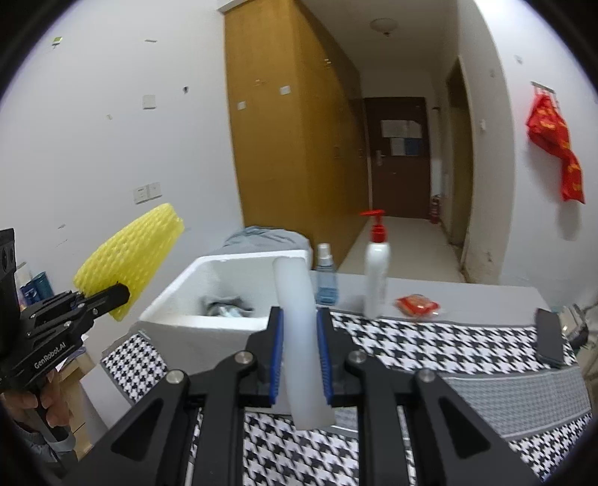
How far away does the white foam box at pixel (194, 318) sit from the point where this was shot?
The white foam box at pixel (194, 318) sits about 20.3 cm away.
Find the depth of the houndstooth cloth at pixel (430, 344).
Roughly 32.2 cm from the viewpoint.
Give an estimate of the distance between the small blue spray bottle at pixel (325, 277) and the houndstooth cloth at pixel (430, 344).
I get 24.1 cm.
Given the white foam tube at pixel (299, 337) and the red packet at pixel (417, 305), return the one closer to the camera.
the white foam tube
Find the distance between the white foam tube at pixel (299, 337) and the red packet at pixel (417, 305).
Looks like 36.1 cm.
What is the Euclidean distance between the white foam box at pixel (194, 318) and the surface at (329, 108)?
Straight line: 203.4 cm.
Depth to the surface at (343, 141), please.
Roughly 210.3 cm from the viewpoint.
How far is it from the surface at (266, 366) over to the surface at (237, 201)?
Roughly 175.4 cm.
